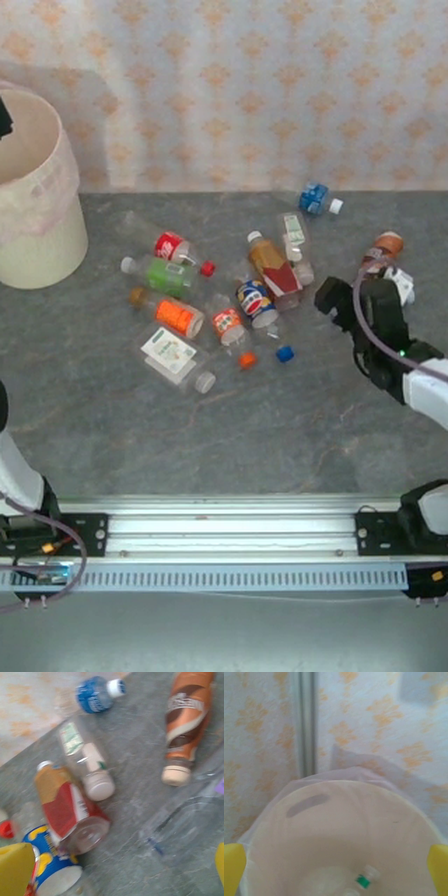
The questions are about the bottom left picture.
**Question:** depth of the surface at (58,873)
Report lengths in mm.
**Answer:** 216 mm

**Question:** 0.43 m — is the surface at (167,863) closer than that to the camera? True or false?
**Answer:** true

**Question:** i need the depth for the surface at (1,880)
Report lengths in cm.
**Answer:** 7.3 cm

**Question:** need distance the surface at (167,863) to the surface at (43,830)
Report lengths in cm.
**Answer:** 17.0 cm

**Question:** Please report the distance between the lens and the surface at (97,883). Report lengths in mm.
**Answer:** 241 mm

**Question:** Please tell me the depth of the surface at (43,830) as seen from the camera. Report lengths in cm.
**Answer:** 26.0 cm

